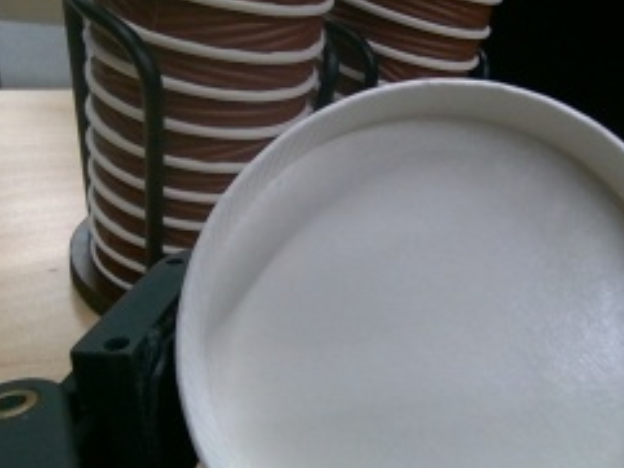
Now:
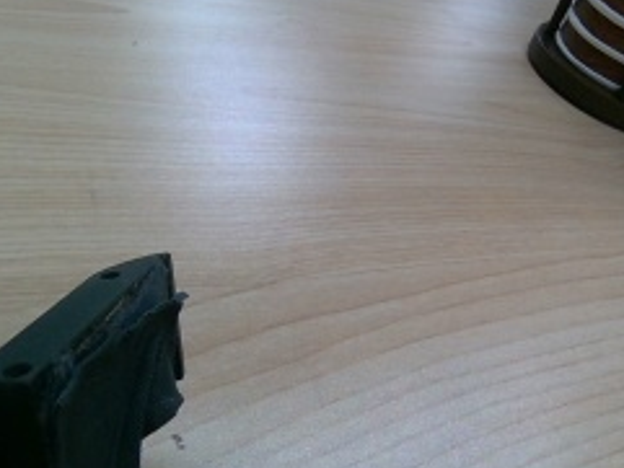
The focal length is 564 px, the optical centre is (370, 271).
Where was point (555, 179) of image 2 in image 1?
hidden
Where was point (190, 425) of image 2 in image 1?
out of view
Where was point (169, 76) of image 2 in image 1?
out of view
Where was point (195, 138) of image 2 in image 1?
out of view
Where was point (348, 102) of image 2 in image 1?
out of view
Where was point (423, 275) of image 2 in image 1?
out of view
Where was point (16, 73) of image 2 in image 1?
out of view
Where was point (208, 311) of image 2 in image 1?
out of view
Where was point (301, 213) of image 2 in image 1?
out of view
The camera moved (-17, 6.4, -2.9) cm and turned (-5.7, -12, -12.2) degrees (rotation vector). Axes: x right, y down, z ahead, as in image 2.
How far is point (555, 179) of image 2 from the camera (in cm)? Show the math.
In image 1: hidden, so can't triangulate
Depth by eye ≈ 23.9 cm
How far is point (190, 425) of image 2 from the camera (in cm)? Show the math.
In image 1: out of view, so can't triangulate
Depth by eye ≈ 12.2 cm
